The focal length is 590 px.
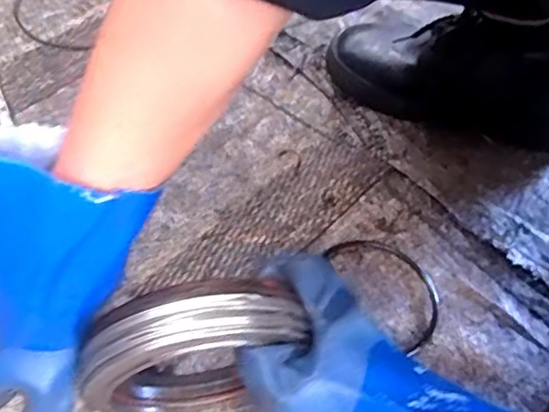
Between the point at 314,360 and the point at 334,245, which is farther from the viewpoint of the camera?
the point at 334,245

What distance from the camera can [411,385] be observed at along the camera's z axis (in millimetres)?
329

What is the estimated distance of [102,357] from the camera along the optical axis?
0.330 metres

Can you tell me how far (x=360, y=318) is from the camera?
0.352m

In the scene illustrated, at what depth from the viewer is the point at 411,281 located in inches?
20.84

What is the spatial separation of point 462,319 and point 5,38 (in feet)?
1.829

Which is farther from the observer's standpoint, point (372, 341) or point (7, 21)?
point (7, 21)

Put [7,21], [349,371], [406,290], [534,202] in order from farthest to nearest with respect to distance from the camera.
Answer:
[7,21]
[534,202]
[406,290]
[349,371]

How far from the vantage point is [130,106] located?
0.281 meters

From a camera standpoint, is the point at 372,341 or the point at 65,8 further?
the point at 65,8

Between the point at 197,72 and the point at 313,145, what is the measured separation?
33.6 centimetres

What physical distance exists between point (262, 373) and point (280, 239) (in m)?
0.208

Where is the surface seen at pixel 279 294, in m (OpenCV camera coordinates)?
(0.002, 0.053, 0.357)

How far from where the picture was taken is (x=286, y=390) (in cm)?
33.3

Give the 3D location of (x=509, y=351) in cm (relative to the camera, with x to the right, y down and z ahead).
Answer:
(18.6, 11.7, 49.7)

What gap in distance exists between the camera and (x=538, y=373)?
0.489 meters

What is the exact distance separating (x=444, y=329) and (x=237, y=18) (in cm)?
33.9

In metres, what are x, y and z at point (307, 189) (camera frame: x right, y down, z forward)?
(0.030, -0.016, 0.571)

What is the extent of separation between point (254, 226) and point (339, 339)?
216 mm

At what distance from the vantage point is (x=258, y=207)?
552mm

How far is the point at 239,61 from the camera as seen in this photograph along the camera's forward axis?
0.287m

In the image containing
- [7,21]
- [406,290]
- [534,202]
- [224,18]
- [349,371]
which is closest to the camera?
[224,18]

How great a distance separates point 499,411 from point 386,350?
6.3 centimetres
